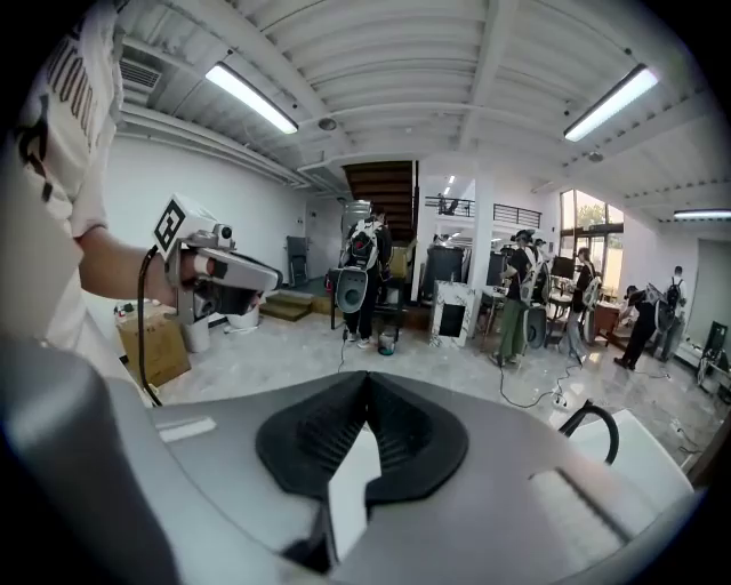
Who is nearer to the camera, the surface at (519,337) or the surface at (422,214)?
The surface at (519,337)
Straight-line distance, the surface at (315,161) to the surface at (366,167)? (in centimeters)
100 centimetres
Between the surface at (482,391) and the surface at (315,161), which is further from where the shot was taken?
The surface at (315,161)
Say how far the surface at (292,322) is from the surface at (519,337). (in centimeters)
313 centimetres
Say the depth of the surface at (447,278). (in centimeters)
264 centimetres
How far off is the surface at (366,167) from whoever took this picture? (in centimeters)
271 centimetres
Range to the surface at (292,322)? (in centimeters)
258 centimetres
